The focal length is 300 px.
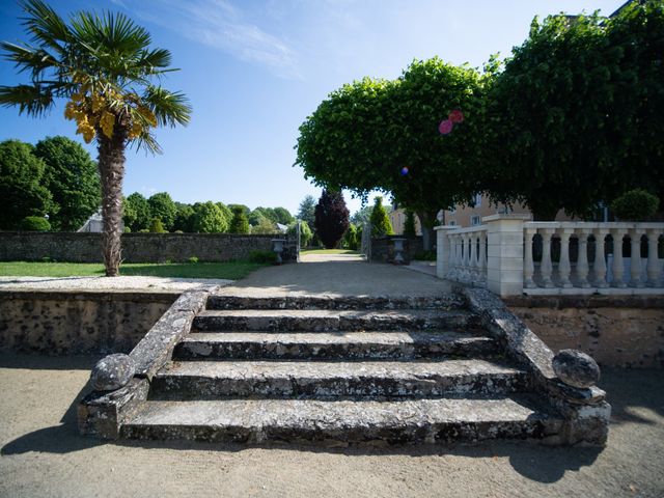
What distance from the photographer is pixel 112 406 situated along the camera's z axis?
2477 millimetres

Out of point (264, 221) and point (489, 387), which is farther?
point (264, 221)

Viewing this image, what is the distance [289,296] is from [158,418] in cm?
221

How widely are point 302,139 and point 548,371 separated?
445 inches

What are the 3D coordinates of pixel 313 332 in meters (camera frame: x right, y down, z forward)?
(-0.23, 1.05, 3.82)

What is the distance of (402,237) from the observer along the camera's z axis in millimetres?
11977

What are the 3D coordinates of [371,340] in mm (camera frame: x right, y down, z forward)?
(454, 1044, 3457)

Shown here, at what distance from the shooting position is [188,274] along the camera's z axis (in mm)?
7449

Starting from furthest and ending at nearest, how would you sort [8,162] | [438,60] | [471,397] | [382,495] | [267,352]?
[8,162] → [438,60] → [267,352] → [471,397] → [382,495]

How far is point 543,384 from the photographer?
2.85 metres

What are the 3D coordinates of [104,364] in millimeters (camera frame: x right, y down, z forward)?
(-1972, 1002, 2633)

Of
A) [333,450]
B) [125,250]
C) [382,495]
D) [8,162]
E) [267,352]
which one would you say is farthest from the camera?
[8,162]

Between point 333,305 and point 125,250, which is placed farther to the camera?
point 125,250

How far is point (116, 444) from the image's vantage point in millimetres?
2447

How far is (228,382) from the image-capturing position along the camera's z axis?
9.54 ft

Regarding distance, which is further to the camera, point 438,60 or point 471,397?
point 438,60

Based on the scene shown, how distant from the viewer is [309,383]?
2904 millimetres

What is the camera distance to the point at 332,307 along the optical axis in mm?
4422

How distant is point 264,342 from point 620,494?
308 centimetres

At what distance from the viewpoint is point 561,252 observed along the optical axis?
173 inches

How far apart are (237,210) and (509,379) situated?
21.5m

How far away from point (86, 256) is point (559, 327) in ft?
59.2

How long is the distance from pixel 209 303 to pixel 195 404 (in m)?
1.80
